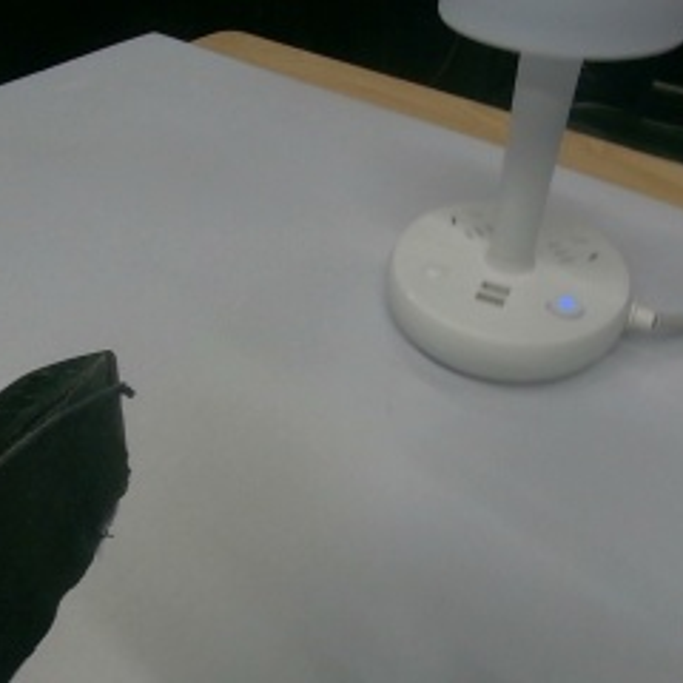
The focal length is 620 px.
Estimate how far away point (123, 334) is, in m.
0.31
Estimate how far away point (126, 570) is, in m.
0.22
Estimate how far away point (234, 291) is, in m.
0.33
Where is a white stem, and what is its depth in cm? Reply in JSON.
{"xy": [547, 78], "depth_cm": 23.2}
